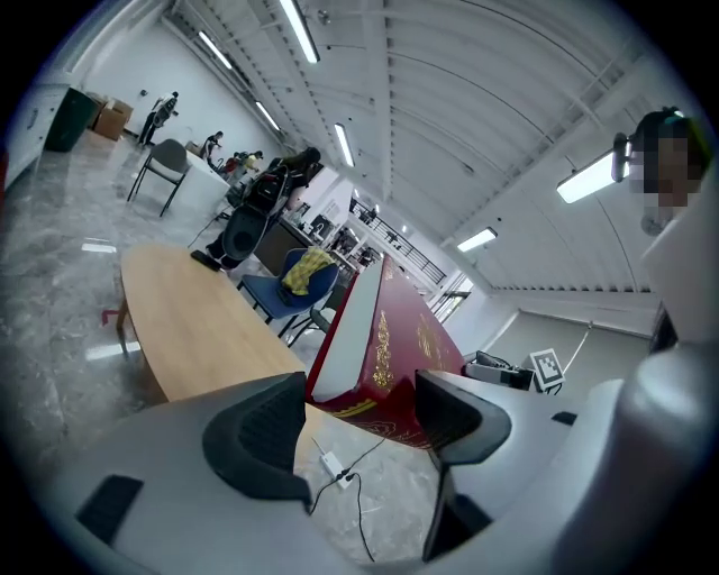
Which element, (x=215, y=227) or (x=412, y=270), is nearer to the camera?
(x=215, y=227)

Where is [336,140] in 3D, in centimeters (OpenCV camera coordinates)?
(-53.6, -367.9, 326.1)

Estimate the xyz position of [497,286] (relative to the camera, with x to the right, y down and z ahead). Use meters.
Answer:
(3.478, -0.153, 3.569)

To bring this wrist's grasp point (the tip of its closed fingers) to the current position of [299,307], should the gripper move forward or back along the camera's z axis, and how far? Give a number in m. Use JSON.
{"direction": "forward", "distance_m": 1.040}

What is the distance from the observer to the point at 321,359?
10.6 cm

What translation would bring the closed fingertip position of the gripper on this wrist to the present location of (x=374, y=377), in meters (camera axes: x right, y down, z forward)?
(0.001, -0.005, -0.019)

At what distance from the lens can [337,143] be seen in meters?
3.338

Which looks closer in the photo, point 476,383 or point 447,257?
point 476,383

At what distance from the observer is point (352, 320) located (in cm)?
11.6

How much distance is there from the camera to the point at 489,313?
3336 mm

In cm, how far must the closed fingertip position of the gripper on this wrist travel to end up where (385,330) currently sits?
3.0

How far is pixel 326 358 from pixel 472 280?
464.9cm

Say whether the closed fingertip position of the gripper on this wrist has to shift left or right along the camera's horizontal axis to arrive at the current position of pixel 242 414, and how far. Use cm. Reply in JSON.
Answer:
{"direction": "left", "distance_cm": 5.8}

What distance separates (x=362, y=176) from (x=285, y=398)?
5.144m

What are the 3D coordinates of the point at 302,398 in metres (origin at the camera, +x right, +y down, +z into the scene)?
(-0.035, 0.067, 0.095)

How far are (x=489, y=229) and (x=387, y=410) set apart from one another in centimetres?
278.2

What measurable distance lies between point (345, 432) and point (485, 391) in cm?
134.8

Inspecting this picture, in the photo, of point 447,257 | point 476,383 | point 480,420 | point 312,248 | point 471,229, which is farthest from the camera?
point 447,257

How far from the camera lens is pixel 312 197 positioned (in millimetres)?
4712

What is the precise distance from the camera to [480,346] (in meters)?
2.974

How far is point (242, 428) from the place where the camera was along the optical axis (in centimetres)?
5.2

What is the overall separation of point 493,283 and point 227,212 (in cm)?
598.3

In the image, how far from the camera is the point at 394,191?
3687mm

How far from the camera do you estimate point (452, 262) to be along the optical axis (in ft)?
12.610

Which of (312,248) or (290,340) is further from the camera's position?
(290,340)

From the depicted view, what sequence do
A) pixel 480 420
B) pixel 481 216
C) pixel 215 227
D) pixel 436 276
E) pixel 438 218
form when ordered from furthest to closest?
pixel 436 276, pixel 438 218, pixel 481 216, pixel 215 227, pixel 480 420

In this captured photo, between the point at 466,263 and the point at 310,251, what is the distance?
12.969 ft
